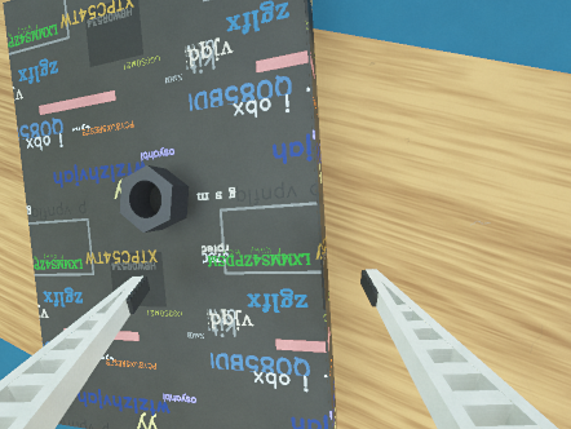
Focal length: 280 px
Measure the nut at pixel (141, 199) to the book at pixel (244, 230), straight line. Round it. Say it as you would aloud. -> five centimetres
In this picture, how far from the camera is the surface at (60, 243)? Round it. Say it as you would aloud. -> fourteen centimetres
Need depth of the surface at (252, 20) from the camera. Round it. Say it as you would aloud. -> twelve centimetres
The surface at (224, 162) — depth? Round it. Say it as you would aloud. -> twelve centimetres
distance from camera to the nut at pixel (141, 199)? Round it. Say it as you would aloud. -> thirteen centimetres
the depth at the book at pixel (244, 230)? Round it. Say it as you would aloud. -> twelve centimetres
